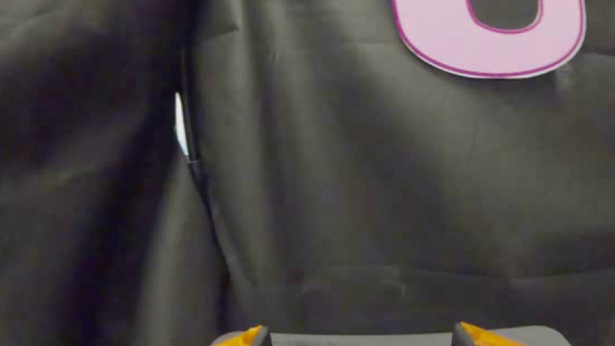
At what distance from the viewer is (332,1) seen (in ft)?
1.475

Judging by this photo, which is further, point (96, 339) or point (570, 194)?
point (570, 194)

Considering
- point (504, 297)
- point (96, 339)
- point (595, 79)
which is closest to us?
point (96, 339)

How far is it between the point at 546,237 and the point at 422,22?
377mm

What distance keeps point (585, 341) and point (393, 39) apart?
626mm

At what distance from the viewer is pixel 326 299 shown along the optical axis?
0.515m

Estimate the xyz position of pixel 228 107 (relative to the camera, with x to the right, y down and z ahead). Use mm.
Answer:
(-101, -94, 442)

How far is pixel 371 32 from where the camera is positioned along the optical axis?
443 mm

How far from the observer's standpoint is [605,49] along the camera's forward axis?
13.52 inches

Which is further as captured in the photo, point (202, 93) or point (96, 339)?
point (202, 93)

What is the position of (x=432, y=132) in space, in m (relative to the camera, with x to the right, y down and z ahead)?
(0.157, -0.060, 0.441)

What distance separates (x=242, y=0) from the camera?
423 millimetres

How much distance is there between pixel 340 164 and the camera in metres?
0.479

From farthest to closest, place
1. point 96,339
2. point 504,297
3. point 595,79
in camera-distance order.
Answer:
point 504,297 > point 595,79 > point 96,339

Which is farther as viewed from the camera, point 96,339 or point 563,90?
point 563,90

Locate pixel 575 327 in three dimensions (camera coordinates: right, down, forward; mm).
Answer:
(415, 286, 412)

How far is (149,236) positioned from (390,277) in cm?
32.8

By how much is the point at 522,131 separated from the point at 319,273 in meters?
0.363

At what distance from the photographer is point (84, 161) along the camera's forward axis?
0.968ft

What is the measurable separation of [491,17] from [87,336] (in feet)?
2.046

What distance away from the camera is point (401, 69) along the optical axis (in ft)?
1.445

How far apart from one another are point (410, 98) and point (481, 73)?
0.101 meters

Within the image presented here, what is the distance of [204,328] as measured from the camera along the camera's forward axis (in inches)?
16.40
